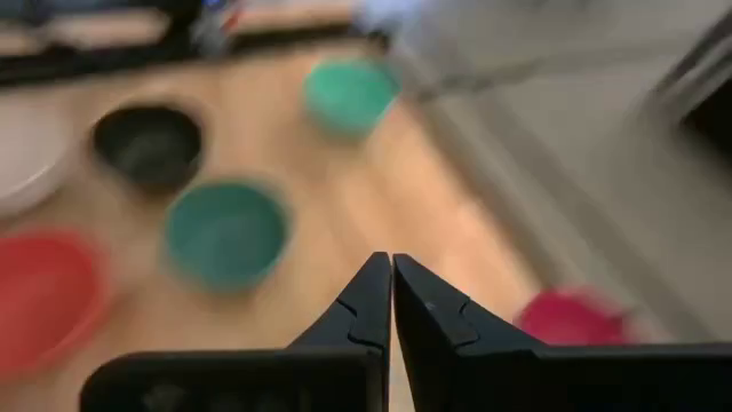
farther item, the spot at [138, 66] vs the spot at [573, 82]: The spot at [573, 82]
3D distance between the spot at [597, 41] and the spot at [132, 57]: 3.1 m
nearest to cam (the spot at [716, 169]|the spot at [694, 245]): The spot at [694, 245]
